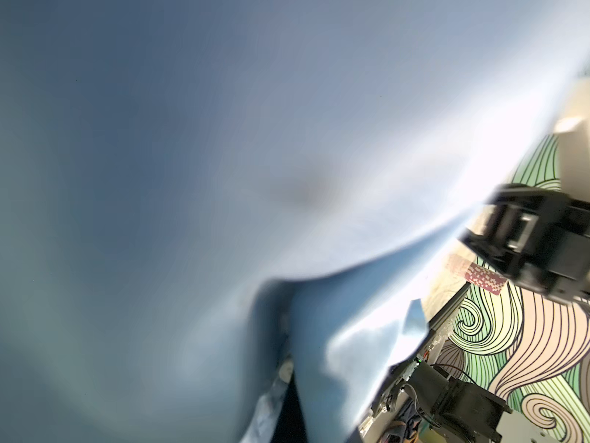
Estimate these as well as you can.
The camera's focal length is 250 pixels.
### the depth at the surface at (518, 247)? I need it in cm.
16.6

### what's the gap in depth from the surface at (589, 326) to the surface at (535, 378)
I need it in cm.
8.3

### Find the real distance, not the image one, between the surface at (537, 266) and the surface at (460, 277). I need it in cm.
37.5

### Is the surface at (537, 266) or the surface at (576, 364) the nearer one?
surface at (537, 266)

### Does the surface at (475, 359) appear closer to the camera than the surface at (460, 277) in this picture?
no

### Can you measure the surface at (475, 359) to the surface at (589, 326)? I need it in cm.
25.7

